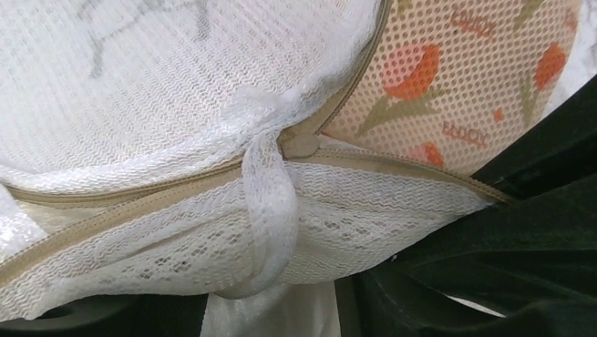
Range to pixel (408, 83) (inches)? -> I'd estimate 6.5 inches.
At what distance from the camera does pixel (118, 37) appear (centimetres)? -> Looks like 12.1 centimetres.
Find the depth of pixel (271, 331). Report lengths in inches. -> Looks like 6.7 inches.
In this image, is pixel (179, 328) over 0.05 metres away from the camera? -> yes
